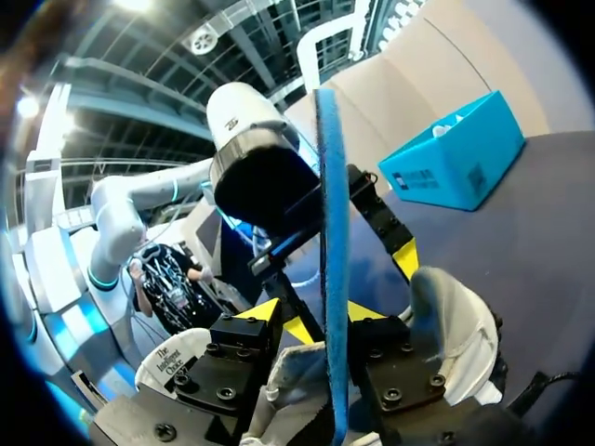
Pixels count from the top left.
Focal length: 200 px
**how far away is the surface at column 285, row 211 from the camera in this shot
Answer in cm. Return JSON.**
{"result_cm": 16.1}

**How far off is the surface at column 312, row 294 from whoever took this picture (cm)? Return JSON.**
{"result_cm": 46.0}

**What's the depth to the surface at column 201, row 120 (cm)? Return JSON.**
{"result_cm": 407.2}

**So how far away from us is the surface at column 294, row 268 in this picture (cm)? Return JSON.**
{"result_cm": 81.5}

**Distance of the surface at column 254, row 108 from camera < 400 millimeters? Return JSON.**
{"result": true}

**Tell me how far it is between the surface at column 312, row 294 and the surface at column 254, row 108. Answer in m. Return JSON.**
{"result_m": 0.409}

